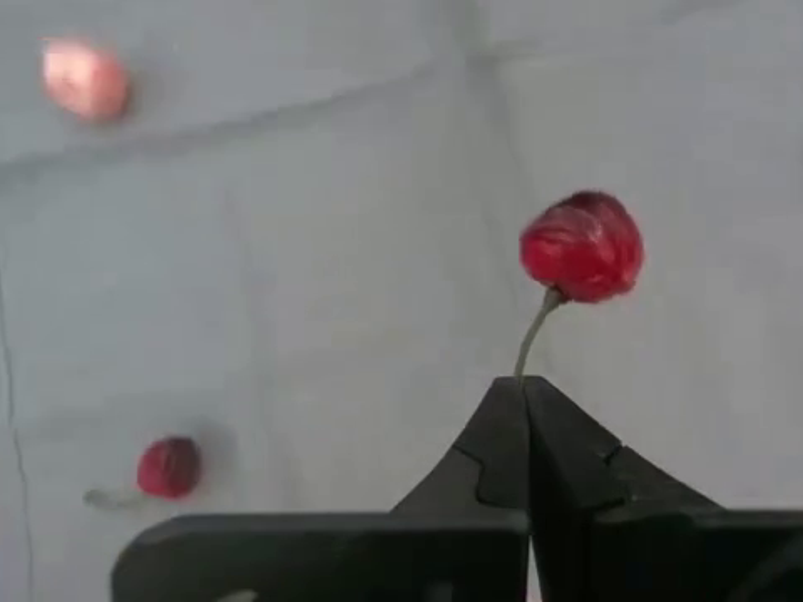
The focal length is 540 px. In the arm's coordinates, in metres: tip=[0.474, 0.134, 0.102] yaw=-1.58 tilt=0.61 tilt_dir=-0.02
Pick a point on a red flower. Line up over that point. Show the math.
Red flower: pixel (581, 246)
Going straight down, the gripper lands at: (490, 420)
Gap right in the image ≈ 0.011 m
Gap up in the image ≈ 0.027 m
Image right, in the arm's axes = (cos(yaw), sin(yaw)) = (cos(-1.58), sin(-1.58)) = (-0.009, -1.000)
Image up, in the arm's axes = (-sin(yaw), cos(yaw)) = (1.000, -0.009)
Move = gap right × image right + gap up × image up = 0.011 × (-0.009, -1.000) + 0.027 × (1.000, -0.009) = (0.027, -0.011) m
New position = tip + move = (0.474, 0.134) + (0.027, -0.011) = (0.501, 0.123) m
Length of the move = √(0.027² + (-0.011)²) = 0.029 m
Lined up already (within 0.02 m)? 0.029 ≥ 0.02, so no
